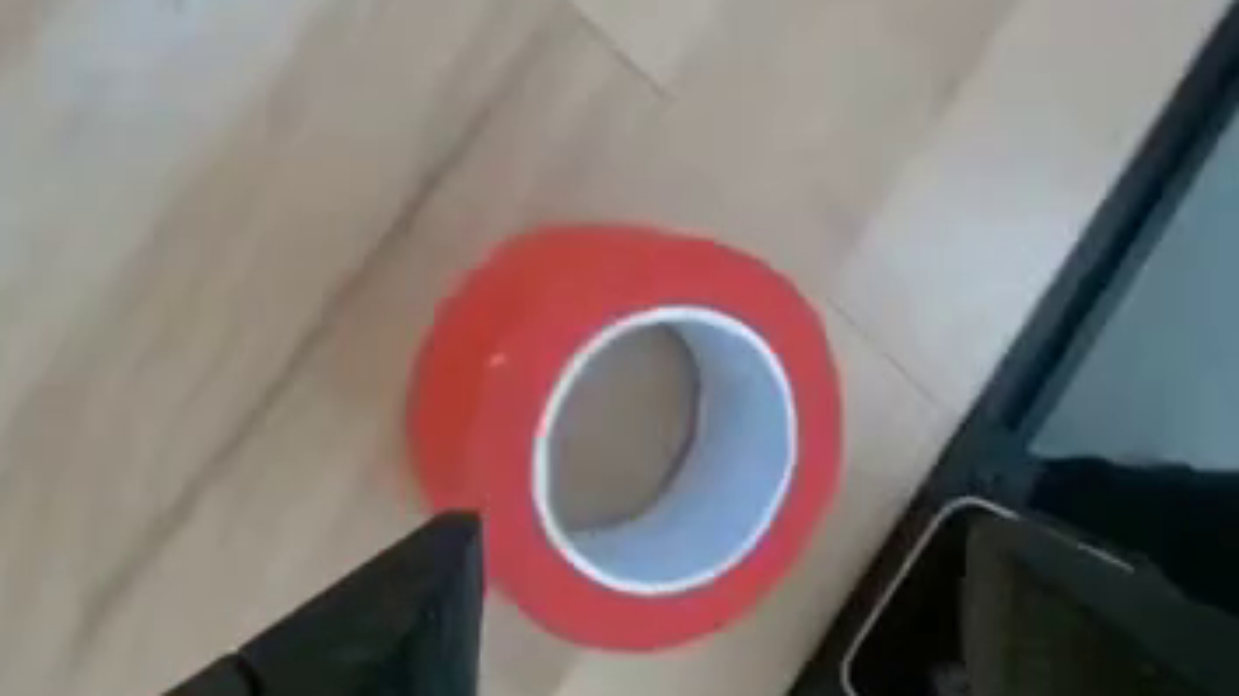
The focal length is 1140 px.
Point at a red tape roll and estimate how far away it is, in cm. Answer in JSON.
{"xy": [638, 585], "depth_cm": 15.7}
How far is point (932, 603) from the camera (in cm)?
19.5
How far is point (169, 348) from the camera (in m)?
0.145
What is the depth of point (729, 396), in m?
0.173
